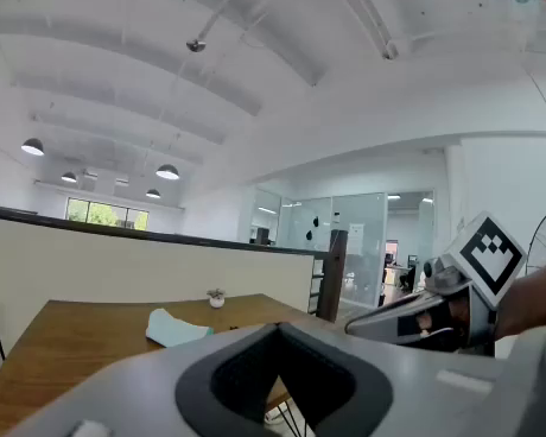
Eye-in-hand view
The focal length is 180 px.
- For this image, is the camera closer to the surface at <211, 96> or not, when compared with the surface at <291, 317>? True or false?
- false
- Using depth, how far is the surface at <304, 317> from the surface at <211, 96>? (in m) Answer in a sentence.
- Going straight from the surface at <304, 317> to the surface at <211, 96> covers 3.83 metres.
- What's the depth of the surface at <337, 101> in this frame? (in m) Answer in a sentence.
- Looking through the camera, the surface at <337, 101> is about 2.22 metres away.
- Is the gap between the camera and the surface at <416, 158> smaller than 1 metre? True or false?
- false
